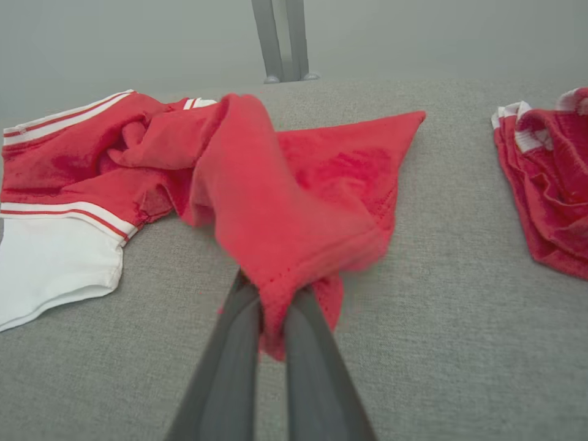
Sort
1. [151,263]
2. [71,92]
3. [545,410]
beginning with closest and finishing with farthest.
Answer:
1. [545,410]
2. [151,263]
3. [71,92]

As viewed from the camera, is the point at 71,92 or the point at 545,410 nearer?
the point at 545,410

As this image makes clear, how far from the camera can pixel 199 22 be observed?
0.59 meters

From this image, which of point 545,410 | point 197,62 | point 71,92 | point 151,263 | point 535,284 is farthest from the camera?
point 71,92

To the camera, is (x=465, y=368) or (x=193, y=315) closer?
(x=465, y=368)

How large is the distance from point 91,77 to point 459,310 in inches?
35.60

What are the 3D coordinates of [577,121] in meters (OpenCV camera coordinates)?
(0.202, -0.071, 0.228)

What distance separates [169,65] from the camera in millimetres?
667

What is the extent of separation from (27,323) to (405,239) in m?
0.28

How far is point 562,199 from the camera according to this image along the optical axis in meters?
0.20

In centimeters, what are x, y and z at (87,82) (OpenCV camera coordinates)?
(-53.5, -36.0, 71.9)

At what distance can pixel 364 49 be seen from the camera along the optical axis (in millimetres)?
606

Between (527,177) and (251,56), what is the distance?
589 mm

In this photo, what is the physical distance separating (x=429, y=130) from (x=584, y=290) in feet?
0.53

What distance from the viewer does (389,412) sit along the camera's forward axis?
0.510ft

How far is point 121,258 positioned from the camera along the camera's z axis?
0.22 meters

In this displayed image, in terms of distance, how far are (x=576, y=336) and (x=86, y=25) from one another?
2.962 feet

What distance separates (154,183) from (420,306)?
0.20 meters

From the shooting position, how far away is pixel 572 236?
17.4 cm

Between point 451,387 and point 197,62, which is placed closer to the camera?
point 451,387

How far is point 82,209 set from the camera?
0.24 metres

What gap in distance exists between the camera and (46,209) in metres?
0.27

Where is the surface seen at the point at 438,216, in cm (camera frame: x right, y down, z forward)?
(9.9, -0.3, 21.9)
